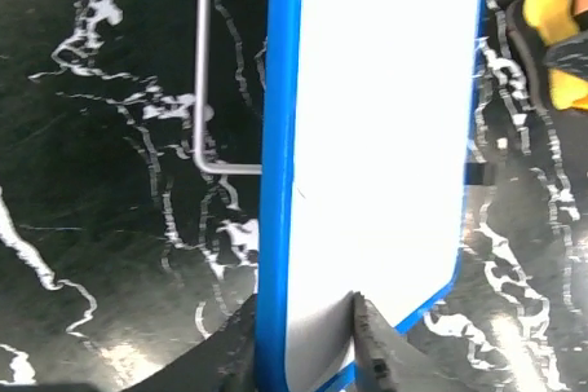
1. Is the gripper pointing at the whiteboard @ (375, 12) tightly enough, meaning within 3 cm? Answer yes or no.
No.
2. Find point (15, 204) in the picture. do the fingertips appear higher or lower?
Lower.
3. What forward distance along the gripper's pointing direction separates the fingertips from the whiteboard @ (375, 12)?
2.5 in.
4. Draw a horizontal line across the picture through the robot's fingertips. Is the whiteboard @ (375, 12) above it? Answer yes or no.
Yes.
